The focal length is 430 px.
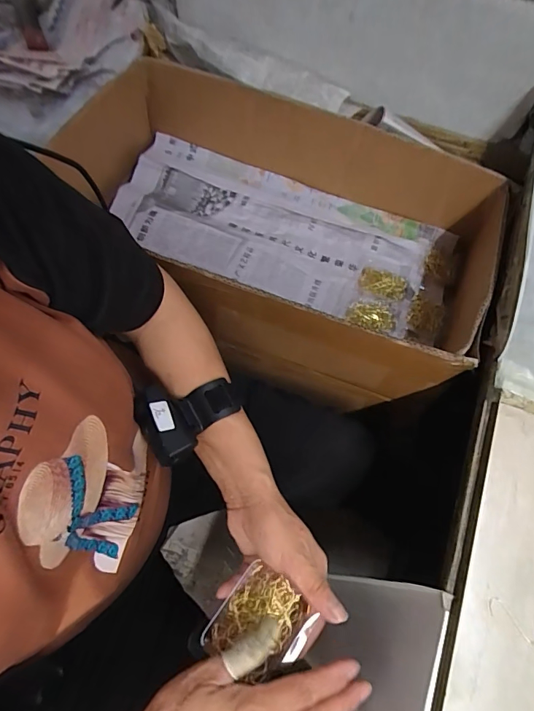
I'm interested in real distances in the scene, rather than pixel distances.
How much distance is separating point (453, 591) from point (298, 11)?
76.5cm

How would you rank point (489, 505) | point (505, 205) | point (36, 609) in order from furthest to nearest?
1. point (505, 205)
2. point (489, 505)
3. point (36, 609)

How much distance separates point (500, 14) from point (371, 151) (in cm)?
21.3

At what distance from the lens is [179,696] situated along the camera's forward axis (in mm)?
288

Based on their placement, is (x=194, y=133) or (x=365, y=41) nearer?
(x=365, y=41)

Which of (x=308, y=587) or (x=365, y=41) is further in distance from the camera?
(x=365, y=41)

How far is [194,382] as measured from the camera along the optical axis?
39.0cm

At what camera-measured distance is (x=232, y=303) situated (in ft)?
1.68

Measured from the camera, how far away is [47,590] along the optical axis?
0.960 ft

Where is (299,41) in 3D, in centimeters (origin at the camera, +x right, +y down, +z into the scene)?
(5.1, -49.5, 67.0)

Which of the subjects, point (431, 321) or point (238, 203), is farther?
point (238, 203)

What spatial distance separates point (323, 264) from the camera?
0.68 metres

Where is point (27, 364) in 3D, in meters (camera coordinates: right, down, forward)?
(-0.143, 0.005, 0.255)

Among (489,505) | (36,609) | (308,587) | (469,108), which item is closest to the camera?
(36,609)

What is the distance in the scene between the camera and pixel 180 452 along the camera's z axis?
0.36 m

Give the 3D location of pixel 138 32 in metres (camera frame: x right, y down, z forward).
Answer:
(-0.190, -0.476, 0.628)

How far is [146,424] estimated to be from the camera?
36.3cm

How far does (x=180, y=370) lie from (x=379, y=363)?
244 millimetres

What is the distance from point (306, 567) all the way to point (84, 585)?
7.03 inches

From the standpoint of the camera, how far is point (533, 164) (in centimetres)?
55.4

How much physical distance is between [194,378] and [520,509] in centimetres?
31.1

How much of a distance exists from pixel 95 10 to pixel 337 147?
0.39m

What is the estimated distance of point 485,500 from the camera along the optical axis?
1.242 feet
